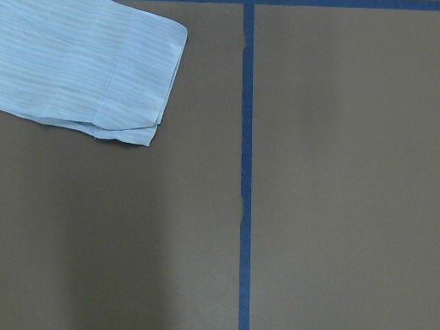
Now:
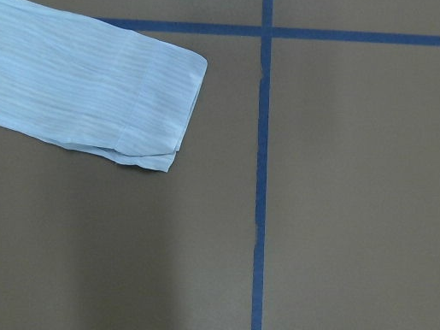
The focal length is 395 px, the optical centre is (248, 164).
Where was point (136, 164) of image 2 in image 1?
[115, 138]
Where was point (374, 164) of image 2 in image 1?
[363, 135]
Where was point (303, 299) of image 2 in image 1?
[292, 275]
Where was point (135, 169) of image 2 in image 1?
[114, 144]
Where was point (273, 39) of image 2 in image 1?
[256, 6]
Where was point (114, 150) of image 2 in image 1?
[92, 124]
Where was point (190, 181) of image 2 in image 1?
[173, 156]
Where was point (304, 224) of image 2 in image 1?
[292, 198]
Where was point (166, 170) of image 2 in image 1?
[147, 144]
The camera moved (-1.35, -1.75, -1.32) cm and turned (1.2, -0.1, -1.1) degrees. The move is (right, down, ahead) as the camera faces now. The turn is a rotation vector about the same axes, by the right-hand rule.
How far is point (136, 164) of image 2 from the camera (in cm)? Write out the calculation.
Same point in image 1: (115, 138)
Lens distortion: small
Corrected for the turn = (115, 138) rotated by (-1.2, 0.1, 1.1) degrees = (116, 144)
Disparity in x = 116 - 136 = -20 px
Pixels from centre = 116 - 248 = -132 px
Depth = (focal length * move right - pixels from centre * move ahead) / disparity = (395 * (-1.35) - (-132) * (-1.32)) / (-20) = (-533.25 - 174.24) / (-20) = -707.49 / (-20) = 35.4 cm
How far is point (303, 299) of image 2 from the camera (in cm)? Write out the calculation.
Same point in image 1: (292, 275)
Lens distortion: small
Corrected for the turn = (292, 275) rotated by (-1.2, 0.1, 1.1) degrees = (291, 285)
Disparity in y = 285 - 299 = -14 px
Pixels from centre = 285 - 164 = 121 px
Depth = (focal length * move down - pixels from centre * move ahead) / disparity = (395 * (-1.75) - 121 * (-1.32)) / (-14) = (-691.25 - (-159.72)) / (-14) = -531.53 / (-14) = 38.0 cm
